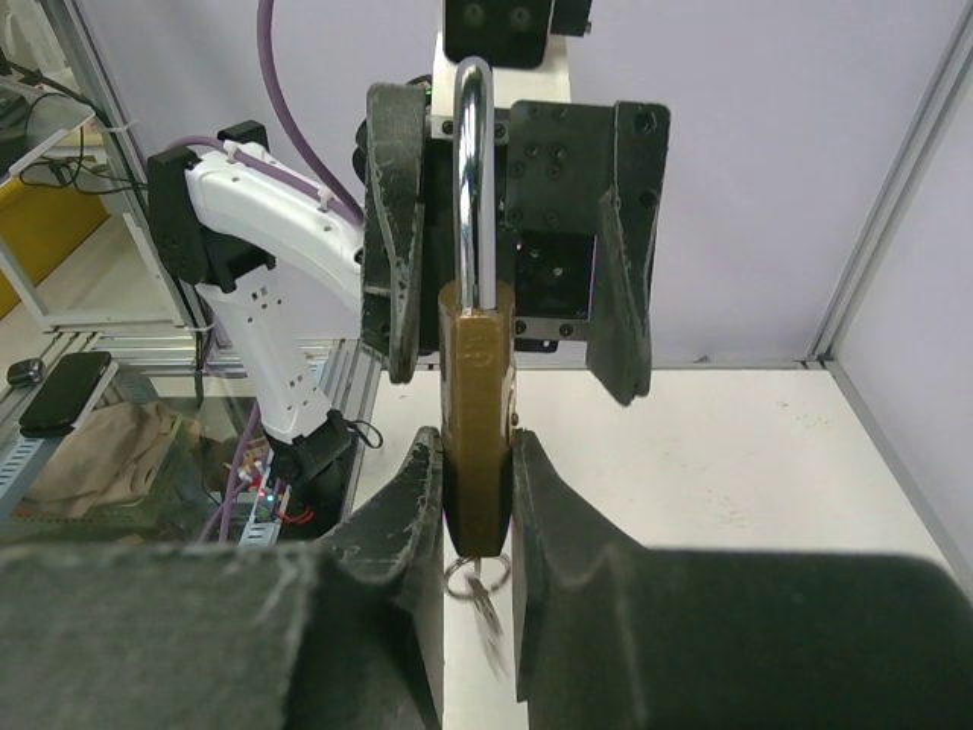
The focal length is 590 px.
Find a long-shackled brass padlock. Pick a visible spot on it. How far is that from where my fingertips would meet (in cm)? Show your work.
Where the fingertips would meet: at (483, 439), depth ≈ 14.9 cm
Long-shackled brass padlock: at (475, 303), depth ≈ 11.3 cm
Ahead = object depth - fingertip depth = 11.3 - 14.9 = -3.6 cm
Right of the fingertips ≈ -0.1 cm
Down from the fingertips ≈ -3.0 cm
Distance = sqrt(ahead^2 + right^2 + down^2) = sqrt((-3.6)^2 + (-0.1)^2 + (-3.0)^2) = 4.7 cm
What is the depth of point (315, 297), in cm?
93.9
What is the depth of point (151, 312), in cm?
232.7
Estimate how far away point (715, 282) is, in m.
0.907
